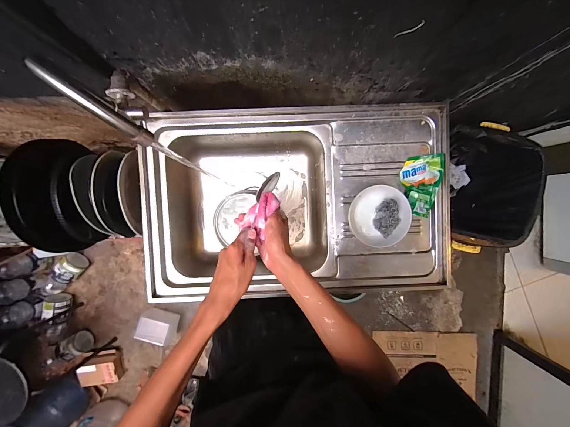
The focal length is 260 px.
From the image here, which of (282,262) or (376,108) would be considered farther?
(376,108)

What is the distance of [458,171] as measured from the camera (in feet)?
3.714

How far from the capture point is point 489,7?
1.284 ft

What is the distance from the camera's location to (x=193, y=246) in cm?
80.2

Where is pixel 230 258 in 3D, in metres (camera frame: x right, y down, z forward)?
(-0.089, 0.073, 0.418)

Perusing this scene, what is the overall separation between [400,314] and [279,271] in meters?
1.256

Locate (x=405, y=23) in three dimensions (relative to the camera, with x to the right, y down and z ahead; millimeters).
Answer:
(197, -311, 418)

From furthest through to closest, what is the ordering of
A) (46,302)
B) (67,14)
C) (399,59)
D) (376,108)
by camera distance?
(46,302) → (376,108) → (399,59) → (67,14)

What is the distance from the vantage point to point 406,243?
673 millimetres

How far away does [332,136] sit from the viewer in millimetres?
657

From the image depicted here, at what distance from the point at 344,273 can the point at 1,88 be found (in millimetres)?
980

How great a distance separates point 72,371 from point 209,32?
5.403 feet

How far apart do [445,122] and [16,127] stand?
1393 millimetres

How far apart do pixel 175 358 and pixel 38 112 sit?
35.57 inches

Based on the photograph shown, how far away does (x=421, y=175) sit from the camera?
2.122ft

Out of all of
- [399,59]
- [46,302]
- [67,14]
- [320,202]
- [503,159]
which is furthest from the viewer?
[46,302]

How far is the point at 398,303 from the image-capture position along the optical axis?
1397 millimetres

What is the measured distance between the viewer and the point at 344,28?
1.410ft

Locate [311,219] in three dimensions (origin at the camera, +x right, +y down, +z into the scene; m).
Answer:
(0.083, 0.018, 0.817)

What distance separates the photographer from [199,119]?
65.1cm

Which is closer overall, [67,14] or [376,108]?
[67,14]

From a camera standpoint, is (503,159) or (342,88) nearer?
(342,88)

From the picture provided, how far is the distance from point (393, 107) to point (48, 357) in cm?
195.3
